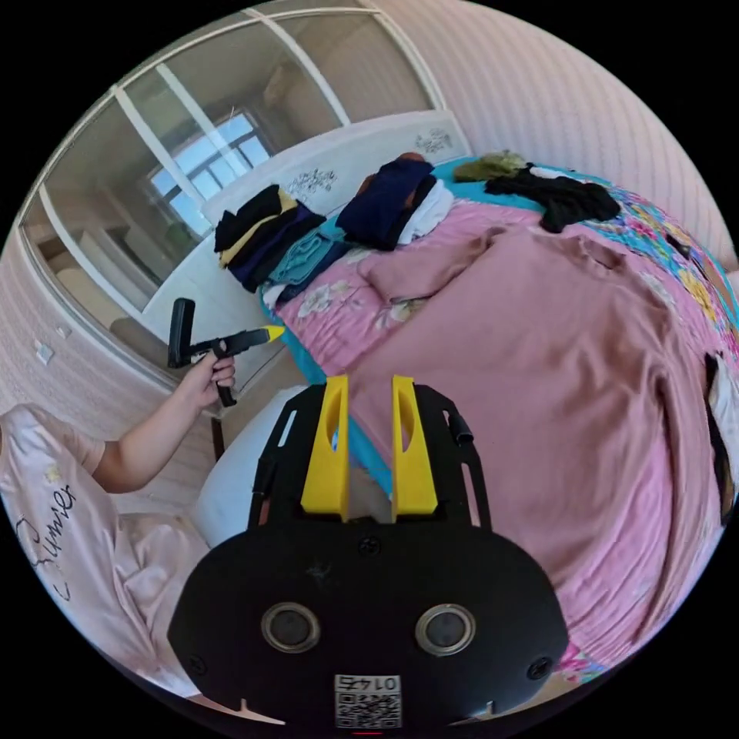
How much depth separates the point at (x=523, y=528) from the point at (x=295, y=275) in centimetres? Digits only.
37.5
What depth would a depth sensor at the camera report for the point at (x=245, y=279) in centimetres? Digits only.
51.0
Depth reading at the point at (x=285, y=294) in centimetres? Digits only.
57.0
